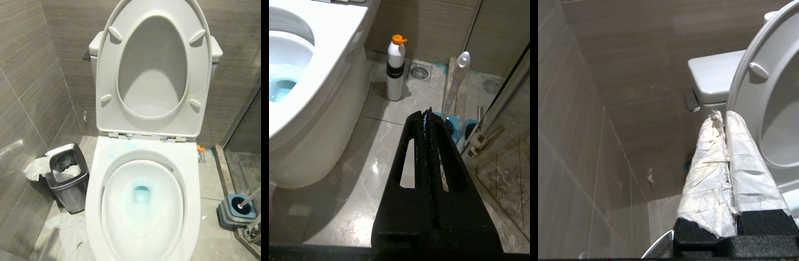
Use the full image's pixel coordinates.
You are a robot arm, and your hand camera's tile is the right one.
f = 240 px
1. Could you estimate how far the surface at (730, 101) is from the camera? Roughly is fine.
From where the picture was taken, the surface at (730, 101) is about 18 inches away.
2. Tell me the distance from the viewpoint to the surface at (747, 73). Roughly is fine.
From where the picture was taken, the surface at (747, 73) is about 17 inches away.
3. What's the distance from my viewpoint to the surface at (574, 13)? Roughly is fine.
Relative to the camera, the surface at (574, 13) sits at a depth of 23 inches.
